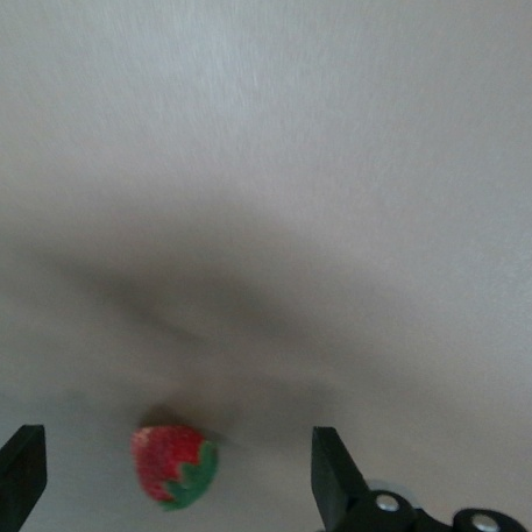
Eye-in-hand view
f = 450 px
the strawberry @ <175, 458> width estimate ... 1.3 inches
the strawberry @ <175, 458> depth (from camera) ... 6.8 inches
